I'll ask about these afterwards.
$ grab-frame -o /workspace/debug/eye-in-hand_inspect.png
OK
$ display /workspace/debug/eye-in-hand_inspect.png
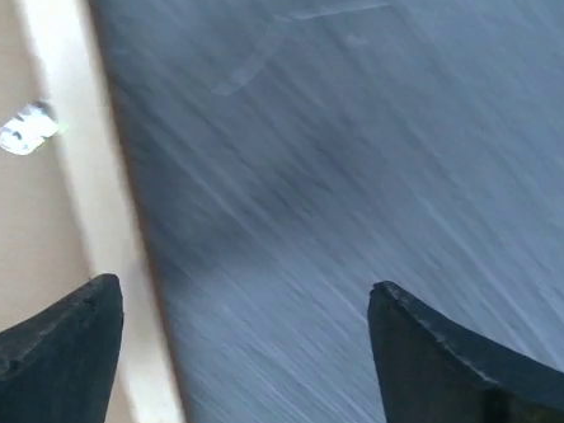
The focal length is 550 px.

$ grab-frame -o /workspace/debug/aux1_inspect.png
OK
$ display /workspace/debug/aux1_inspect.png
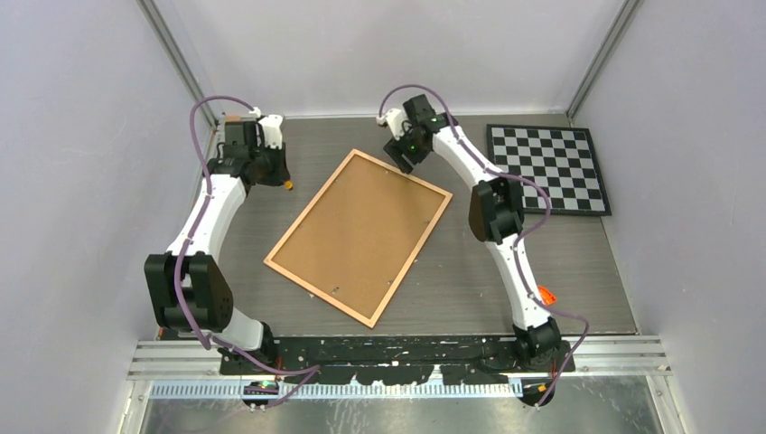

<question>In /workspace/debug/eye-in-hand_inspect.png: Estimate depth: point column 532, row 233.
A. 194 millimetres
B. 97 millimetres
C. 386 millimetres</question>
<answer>A</answer>
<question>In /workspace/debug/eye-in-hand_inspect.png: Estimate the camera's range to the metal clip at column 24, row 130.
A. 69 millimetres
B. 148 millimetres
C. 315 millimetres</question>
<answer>B</answer>
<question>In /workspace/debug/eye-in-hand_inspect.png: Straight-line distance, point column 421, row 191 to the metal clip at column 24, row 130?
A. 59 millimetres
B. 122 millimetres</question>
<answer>B</answer>
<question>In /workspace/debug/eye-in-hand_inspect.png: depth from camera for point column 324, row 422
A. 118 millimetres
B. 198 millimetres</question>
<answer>B</answer>
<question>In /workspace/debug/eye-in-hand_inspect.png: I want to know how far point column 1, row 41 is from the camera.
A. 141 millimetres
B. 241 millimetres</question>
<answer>A</answer>
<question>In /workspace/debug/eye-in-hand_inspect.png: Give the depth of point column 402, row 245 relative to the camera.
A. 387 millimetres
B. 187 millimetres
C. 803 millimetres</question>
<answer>B</answer>
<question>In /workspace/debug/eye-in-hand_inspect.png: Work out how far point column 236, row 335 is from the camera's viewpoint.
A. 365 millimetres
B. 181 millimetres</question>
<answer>B</answer>
